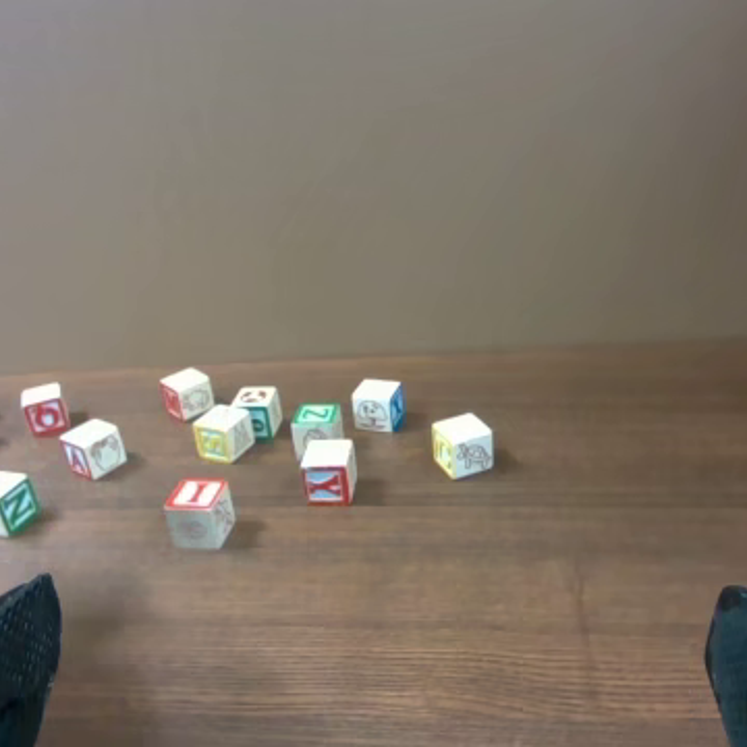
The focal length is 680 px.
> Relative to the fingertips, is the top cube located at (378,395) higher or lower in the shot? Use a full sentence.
The top cube located at (378,395) is higher in the shot.
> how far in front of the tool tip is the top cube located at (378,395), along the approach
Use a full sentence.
Looking down the gripper's axis, the fingertips are behind the top cube located at (378,395) by 14.8 inches.
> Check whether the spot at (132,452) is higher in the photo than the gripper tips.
Yes.
